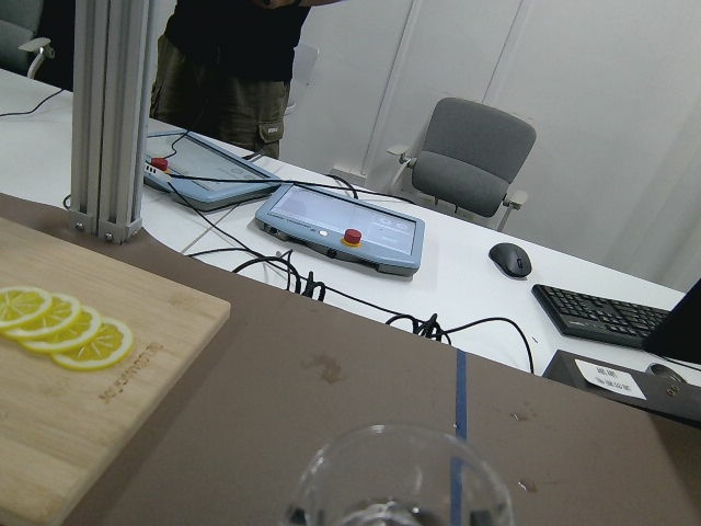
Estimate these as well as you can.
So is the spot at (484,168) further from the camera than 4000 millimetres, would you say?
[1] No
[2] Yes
1

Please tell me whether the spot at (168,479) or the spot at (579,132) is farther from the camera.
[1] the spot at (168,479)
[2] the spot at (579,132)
2

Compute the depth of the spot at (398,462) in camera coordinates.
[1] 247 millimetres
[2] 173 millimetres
1

